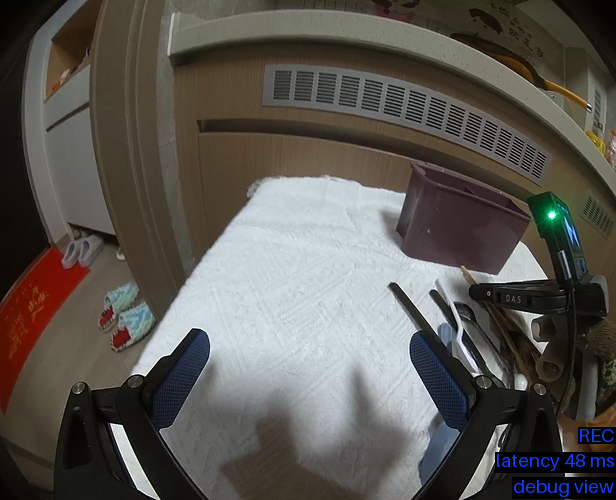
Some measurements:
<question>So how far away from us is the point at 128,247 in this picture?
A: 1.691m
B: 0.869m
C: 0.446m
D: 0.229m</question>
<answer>C</answer>
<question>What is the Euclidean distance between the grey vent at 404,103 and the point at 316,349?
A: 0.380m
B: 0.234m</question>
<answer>A</answer>
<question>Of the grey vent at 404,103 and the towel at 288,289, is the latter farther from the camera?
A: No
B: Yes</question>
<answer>A</answer>
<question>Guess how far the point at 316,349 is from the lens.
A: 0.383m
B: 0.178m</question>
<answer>B</answer>
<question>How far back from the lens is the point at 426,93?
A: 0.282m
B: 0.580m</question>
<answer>A</answer>
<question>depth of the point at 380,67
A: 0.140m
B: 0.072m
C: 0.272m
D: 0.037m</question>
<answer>C</answer>
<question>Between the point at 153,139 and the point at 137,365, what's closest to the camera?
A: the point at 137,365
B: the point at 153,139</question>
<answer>A</answer>
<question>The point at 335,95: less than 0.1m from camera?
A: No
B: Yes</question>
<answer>A</answer>
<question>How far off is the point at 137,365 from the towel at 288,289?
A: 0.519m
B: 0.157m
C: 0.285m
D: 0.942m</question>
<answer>B</answer>
